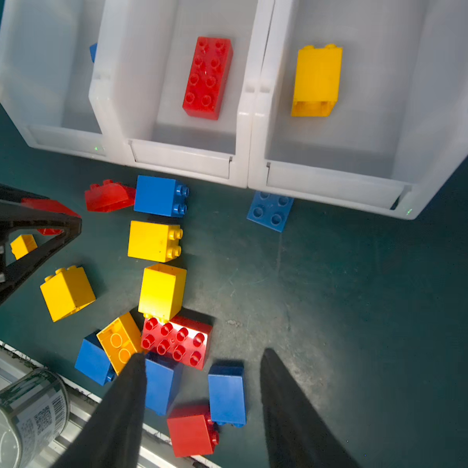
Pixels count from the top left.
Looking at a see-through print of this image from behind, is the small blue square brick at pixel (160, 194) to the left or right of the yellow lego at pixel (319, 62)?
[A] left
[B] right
[B] right
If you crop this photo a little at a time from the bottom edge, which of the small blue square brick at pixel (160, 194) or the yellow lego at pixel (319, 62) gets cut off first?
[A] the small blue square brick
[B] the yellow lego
[A] the small blue square brick
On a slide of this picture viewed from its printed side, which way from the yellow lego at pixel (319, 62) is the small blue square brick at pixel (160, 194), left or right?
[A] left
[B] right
[A] left
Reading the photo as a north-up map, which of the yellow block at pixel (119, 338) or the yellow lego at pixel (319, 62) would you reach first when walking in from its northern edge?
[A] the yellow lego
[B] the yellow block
[A] the yellow lego
